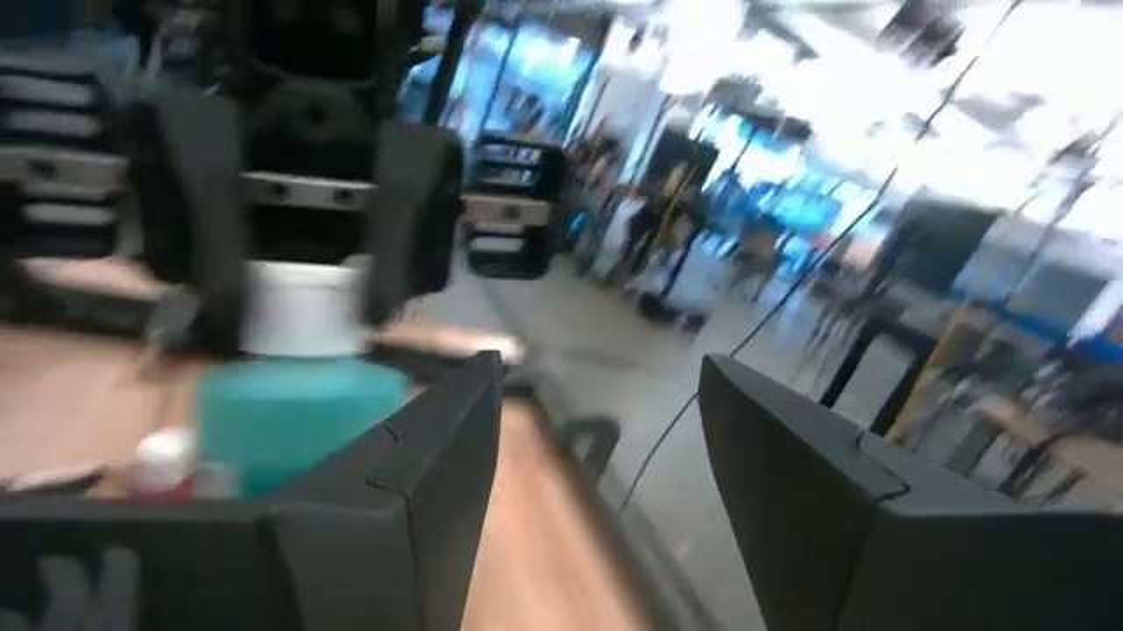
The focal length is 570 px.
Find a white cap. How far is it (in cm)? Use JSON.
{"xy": [302, 323], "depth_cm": 13.4}
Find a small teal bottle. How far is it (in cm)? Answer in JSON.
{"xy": [290, 402], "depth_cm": 12.4}
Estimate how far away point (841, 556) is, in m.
0.063
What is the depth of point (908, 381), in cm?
236.5
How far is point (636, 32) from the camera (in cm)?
473.5
